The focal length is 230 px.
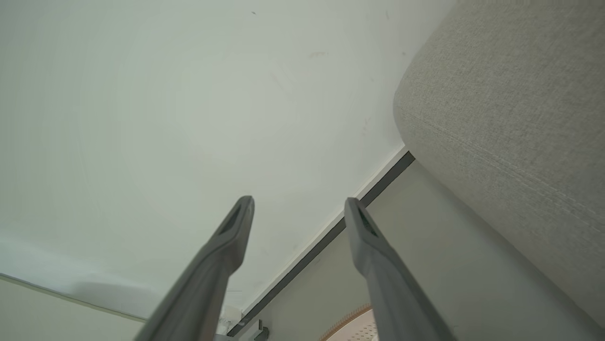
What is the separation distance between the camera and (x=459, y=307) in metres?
0.45

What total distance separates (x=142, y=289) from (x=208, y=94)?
2.799 ft

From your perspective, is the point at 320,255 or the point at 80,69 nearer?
the point at 80,69

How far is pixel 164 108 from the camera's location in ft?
1.90

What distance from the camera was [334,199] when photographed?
0.79m

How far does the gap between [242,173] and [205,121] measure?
17.6 centimetres

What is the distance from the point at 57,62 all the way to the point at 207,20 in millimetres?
364

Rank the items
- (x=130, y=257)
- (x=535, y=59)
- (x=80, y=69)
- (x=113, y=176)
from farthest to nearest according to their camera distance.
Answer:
(x=130, y=257) → (x=113, y=176) → (x=80, y=69) → (x=535, y=59)

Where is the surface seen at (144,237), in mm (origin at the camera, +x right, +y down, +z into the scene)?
(-546, 170, 787)

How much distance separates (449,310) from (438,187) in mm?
300

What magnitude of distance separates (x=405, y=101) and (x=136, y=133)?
0.65 m

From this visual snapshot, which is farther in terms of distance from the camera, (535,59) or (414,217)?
(414,217)

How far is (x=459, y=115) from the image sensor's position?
0.25 metres

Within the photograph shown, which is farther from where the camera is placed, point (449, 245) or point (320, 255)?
point (320, 255)

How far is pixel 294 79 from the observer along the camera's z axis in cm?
57.5

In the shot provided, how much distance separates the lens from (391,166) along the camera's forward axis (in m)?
0.73

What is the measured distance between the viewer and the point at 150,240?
0.80 metres

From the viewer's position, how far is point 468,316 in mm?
431

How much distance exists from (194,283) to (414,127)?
1.145 feet

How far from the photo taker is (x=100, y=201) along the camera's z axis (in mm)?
696

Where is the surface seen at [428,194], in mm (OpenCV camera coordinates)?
(348, 17, 633)

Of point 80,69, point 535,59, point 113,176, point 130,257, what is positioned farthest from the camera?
point 130,257

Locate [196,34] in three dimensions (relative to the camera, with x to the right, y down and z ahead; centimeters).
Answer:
(-23.5, -34.2, 50.4)
